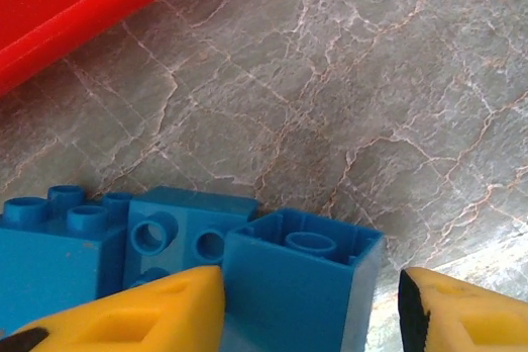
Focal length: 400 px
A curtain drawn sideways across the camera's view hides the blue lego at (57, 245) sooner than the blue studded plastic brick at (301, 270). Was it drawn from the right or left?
Left
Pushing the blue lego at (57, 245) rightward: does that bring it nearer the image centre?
Yes
